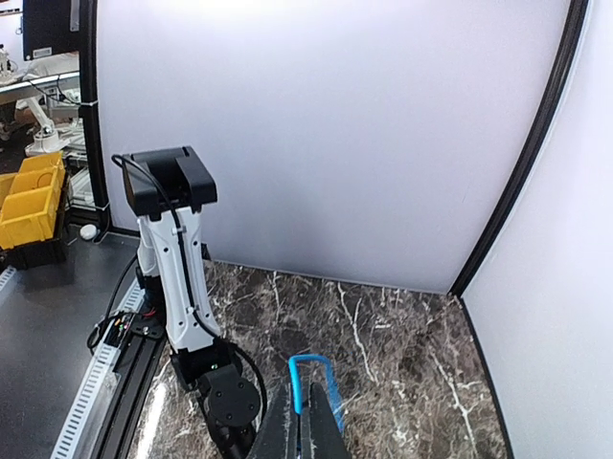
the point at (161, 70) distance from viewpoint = 22.7 inches
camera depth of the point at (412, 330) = 28.1 inches
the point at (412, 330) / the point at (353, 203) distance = 13.0 inches
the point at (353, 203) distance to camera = 29.4 inches
